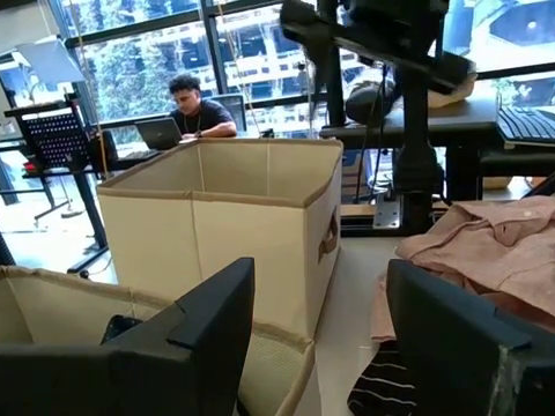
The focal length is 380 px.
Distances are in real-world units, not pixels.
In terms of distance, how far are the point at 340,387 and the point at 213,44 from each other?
11.686 ft

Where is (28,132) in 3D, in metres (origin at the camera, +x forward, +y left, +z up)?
(2.351, 1.580, 0.480)

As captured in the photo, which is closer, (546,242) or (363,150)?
(546,242)

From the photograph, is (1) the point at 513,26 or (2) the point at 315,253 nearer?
(2) the point at 315,253

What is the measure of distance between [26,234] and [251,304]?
431.5 cm

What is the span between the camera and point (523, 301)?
429 millimetres

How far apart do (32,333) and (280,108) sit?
11.042ft

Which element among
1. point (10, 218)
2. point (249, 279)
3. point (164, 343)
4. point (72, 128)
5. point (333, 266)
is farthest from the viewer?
point (10, 218)

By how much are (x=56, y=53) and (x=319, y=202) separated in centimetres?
385.7

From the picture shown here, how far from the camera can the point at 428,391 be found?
7.9cm

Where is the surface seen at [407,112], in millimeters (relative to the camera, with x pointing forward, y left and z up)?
(640, -222, 163)

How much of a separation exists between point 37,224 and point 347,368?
3961 mm

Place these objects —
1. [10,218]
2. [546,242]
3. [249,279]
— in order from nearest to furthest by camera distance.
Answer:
[249,279] → [546,242] → [10,218]

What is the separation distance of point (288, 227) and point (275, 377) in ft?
0.71

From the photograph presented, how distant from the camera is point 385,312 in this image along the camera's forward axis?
518 millimetres

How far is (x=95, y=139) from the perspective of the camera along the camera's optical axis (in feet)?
7.74

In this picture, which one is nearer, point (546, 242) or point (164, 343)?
point (164, 343)

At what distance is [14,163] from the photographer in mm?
3674

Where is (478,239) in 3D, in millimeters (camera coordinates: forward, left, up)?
(551, -297, -47)

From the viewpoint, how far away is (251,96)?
11.625ft

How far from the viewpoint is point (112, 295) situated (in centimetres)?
27.7

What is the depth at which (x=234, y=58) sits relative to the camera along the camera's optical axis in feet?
11.26

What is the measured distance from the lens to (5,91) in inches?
137.56
